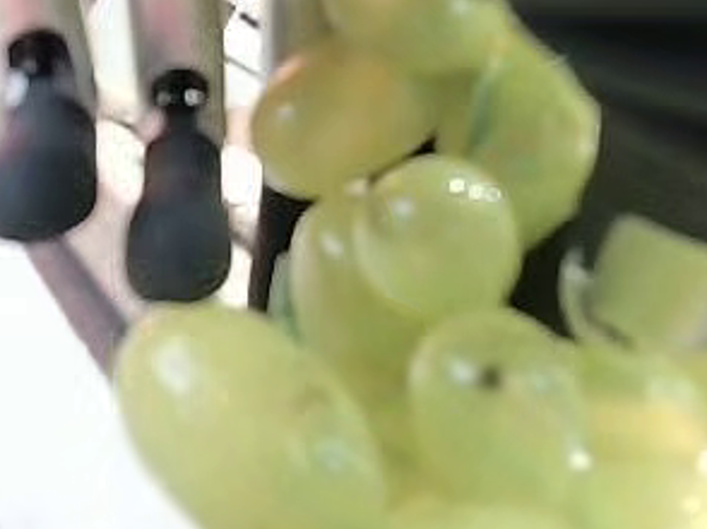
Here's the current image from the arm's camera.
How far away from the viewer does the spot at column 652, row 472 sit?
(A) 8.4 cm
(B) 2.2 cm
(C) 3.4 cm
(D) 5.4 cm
(A) 8.4 cm

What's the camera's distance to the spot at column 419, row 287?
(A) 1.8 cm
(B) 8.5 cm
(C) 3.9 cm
(B) 8.5 cm

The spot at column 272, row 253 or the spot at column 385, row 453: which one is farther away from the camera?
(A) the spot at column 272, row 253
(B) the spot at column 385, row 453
(A) the spot at column 272, row 253

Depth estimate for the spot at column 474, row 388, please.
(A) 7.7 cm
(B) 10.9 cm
(A) 7.7 cm

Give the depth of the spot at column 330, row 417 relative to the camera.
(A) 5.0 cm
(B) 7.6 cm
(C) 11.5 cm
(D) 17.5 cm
(B) 7.6 cm

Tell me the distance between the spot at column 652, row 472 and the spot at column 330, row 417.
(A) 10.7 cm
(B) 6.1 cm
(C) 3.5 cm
(C) 3.5 cm

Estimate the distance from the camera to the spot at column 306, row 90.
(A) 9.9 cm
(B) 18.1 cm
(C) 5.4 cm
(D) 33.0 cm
(A) 9.9 cm

